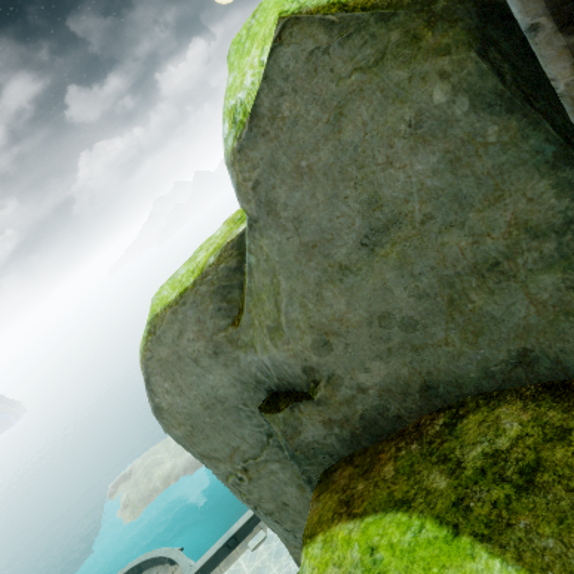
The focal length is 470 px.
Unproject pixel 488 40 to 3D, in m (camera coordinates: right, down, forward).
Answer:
(0.87, -1.09, 2.29)

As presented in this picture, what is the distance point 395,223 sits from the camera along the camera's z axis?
264 cm

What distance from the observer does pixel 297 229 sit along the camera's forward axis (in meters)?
2.83

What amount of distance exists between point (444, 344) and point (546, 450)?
675 mm

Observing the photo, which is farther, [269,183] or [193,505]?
[193,505]

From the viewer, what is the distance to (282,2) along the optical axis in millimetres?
2603

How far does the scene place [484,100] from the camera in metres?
2.25

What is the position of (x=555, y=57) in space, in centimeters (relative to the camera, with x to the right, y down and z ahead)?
(48, -42, 96)

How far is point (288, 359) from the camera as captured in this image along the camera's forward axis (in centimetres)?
315

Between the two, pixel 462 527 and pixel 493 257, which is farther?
pixel 493 257

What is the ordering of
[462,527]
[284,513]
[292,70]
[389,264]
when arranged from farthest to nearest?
1. [284,513]
2. [389,264]
3. [292,70]
4. [462,527]

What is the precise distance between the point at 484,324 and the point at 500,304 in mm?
132

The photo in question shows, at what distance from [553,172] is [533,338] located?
2.60 feet

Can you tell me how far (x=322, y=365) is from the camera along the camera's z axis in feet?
9.98

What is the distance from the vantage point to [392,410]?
298 cm

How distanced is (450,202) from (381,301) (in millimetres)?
638

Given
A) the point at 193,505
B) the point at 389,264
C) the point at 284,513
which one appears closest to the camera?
the point at 389,264

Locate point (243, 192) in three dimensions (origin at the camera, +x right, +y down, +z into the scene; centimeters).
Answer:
(-28, -58, 288)

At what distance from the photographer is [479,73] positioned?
2.24 metres

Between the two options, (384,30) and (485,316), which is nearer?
(384,30)

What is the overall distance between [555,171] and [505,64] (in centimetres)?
51

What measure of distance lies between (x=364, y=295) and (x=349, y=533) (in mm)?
1263

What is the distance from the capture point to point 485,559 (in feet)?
6.66
